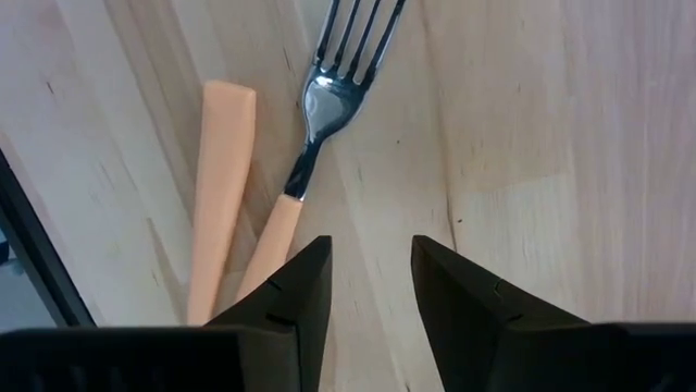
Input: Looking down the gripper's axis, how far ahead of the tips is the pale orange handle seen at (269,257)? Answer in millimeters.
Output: 36 mm ahead.
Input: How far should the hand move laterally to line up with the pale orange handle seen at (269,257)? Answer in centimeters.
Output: My estimate is 4.4 cm to the left.
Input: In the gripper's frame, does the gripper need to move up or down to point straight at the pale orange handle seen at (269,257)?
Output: Move down.
